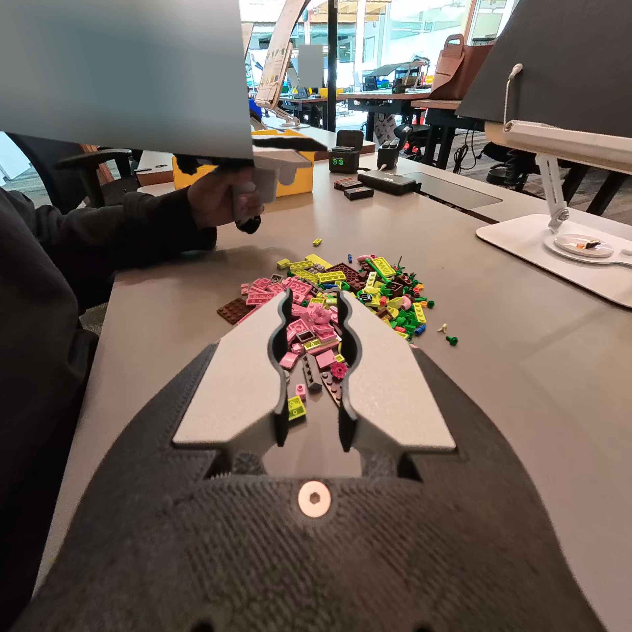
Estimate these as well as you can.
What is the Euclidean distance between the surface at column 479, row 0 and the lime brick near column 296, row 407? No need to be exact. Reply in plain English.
The distance of the surface at column 479, row 0 from the lime brick near column 296, row 407 is about 799 centimetres.
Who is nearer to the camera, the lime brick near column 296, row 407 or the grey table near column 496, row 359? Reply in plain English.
Of the lime brick near column 296, row 407 and the grey table near column 496, row 359, the one in front from the camera's view is the lime brick.
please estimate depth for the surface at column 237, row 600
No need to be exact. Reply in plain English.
The camera sees the surface at column 237, row 600 at a depth of 4 centimetres.
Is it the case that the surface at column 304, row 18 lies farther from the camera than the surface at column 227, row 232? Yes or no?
yes
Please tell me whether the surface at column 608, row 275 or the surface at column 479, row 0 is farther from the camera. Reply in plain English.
Given the surface at column 608, row 275 and the surface at column 479, row 0, the farther one from the lens is the surface at column 479, row 0.
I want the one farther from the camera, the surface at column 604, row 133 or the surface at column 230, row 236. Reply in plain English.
Seen from the camera, of the surface at column 604, row 133 and the surface at column 230, row 236 the further one is the surface at column 230, row 236.
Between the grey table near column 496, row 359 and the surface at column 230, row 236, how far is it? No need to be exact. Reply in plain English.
The actual distance between the surface at column 230, row 236 and the grey table near column 496, row 359 is close to 43 centimetres.
